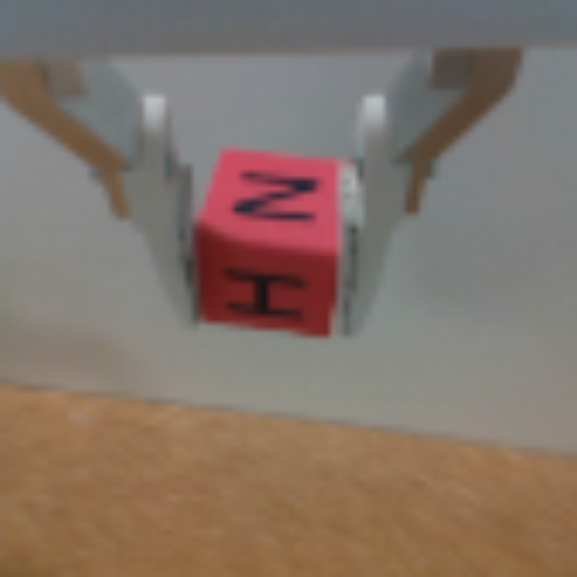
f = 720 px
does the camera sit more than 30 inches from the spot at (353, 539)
Nope.
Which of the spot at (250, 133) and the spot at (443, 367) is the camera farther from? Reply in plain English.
Of the spot at (250, 133) and the spot at (443, 367), the camera is farther from the spot at (443, 367).
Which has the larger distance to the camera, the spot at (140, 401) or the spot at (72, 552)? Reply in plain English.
Depth comparison of the spot at (140, 401) and the spot at (72, 552): the farther is the spot at (140, 401).
